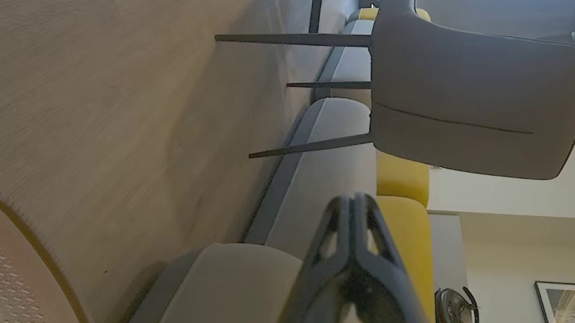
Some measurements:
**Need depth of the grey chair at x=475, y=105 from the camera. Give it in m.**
Approximately 0.919 m.

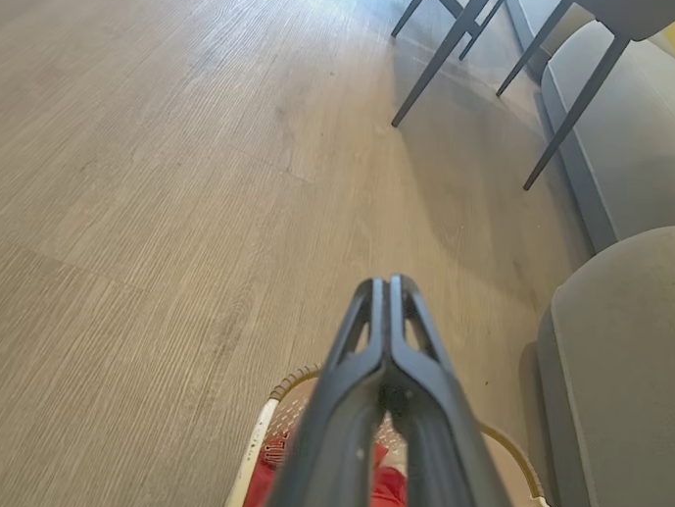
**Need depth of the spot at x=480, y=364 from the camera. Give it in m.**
Approximately 0.742 m.

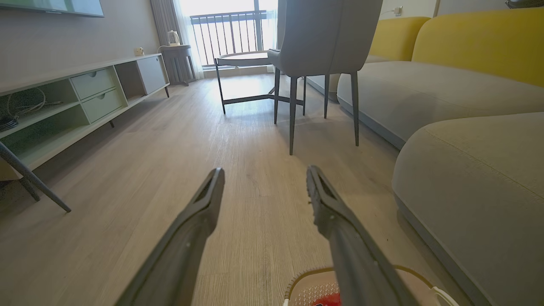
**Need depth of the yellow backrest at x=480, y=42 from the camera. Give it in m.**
Approximately 1.179 m.

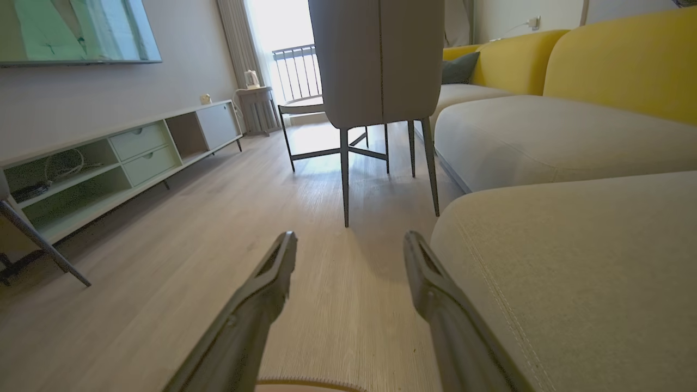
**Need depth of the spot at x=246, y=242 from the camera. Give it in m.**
Approximately 1.181 m.

